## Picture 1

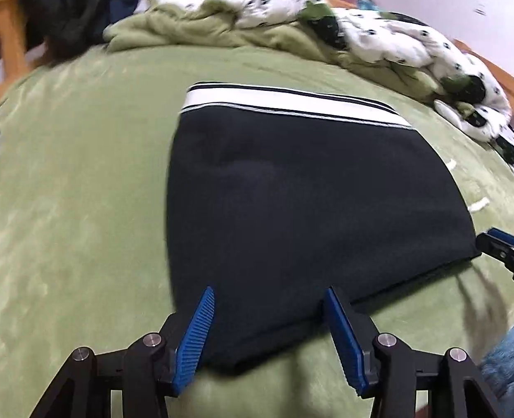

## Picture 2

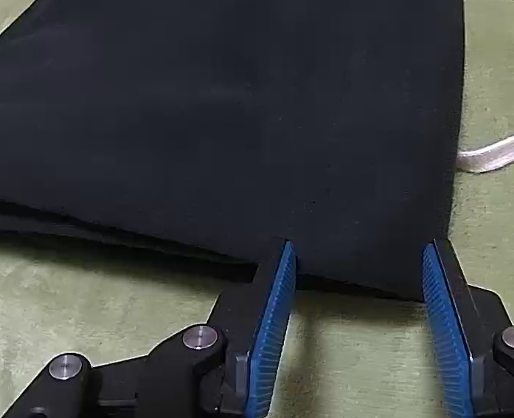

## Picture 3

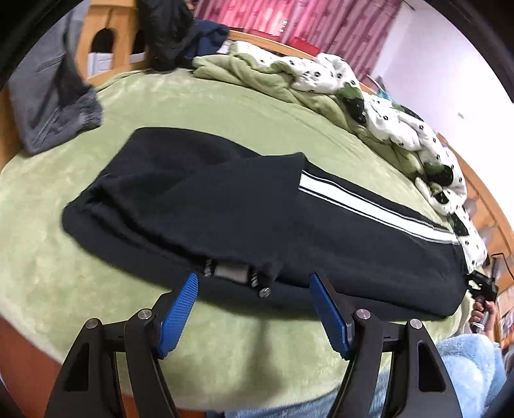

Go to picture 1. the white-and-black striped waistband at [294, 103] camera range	283 mm
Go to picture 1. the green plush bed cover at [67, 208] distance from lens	196 mm
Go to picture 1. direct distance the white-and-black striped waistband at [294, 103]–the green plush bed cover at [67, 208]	273 mm
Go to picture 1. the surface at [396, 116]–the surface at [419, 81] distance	573 mm
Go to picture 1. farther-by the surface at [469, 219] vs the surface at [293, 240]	51 mm
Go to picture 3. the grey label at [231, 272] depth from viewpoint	150 mm
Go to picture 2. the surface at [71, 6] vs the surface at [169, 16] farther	The surface at [71, 6]
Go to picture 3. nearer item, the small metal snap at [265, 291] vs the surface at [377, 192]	The small metal snap at [265, 291]
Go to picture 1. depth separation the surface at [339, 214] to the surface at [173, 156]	31 mm
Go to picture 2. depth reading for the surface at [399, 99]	146 mm
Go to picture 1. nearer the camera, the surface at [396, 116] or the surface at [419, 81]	The surface at [396, 116]
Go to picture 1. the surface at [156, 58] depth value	541 mm
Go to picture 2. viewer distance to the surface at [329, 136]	147 mm
